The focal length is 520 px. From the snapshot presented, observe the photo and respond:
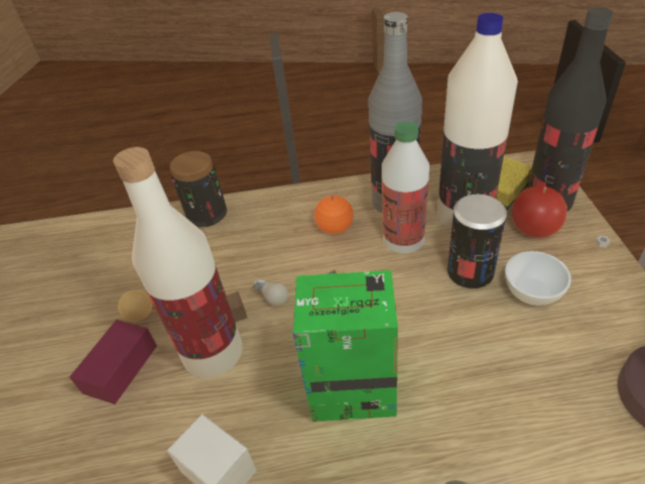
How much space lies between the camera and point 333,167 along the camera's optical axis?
90.20 inches

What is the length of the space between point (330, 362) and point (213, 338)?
0.164m

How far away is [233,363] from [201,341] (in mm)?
74

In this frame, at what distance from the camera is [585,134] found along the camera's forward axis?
0.703 metres

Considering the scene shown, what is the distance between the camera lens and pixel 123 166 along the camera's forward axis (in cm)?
46.5

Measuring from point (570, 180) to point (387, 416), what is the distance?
44.8 centimetres

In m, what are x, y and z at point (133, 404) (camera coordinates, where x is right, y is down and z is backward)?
(-0.223, 0.193, -0.641)

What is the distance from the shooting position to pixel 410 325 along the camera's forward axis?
2.238 ft

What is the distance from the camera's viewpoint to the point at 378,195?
825 millimetres

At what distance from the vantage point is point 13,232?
2.926 feet

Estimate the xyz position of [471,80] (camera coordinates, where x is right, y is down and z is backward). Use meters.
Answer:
(0.184, -0.200, -0.635)

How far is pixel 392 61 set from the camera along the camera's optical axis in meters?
0.681

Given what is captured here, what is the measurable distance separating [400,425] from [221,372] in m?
0.228

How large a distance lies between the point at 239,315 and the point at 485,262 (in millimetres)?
332

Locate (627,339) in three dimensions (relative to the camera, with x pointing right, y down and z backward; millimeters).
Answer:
(384, 123, -633)

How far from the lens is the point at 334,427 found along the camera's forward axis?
59.3 centimetres

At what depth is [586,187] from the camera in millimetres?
2053
